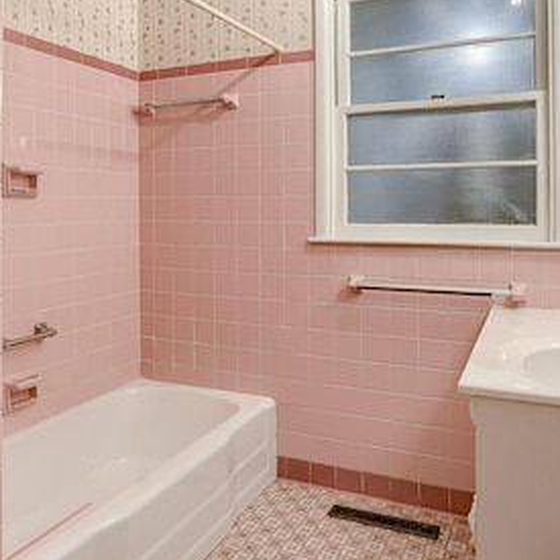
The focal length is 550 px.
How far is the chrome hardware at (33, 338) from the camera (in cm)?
211.9
